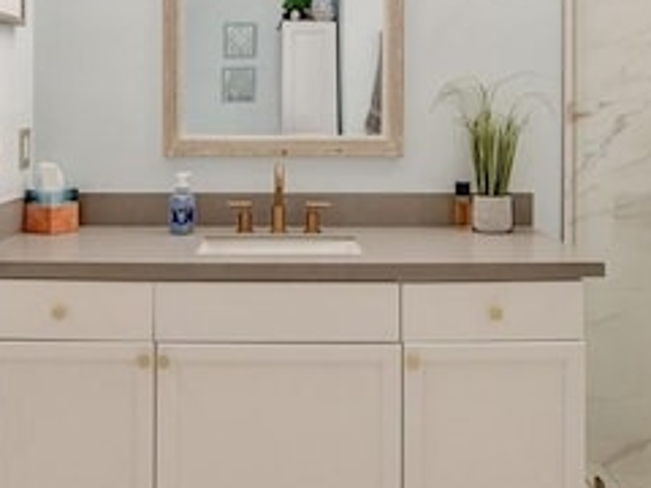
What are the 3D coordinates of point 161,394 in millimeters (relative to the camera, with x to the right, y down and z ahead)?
(-371, 333, 2262)

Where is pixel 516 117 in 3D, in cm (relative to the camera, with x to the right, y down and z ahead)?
(55, -37, 285)

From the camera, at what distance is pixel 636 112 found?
256 cm

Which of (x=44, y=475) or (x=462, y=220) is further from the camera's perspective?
(x=462, y=220)

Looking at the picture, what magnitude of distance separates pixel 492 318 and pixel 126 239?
96 cm

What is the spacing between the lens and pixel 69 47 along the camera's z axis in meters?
2.78

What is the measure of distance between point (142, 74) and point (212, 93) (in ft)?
0.71

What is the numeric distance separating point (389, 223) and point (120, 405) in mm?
982

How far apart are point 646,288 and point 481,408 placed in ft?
1.90

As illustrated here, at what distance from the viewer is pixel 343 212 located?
2854mm

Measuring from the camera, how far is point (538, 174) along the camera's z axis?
113 inches

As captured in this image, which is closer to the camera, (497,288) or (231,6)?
(497,288)

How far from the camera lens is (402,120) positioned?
2.83 metres

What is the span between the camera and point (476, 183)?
9.26 ft

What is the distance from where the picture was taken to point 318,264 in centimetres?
226

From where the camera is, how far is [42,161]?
2.82m

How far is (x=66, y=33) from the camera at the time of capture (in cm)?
278

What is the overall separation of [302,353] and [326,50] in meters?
0.95

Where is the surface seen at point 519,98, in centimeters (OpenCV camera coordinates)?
(56, -43, 285)

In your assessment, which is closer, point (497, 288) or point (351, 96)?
point (497, 288)

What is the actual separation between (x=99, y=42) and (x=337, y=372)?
4.00 feet
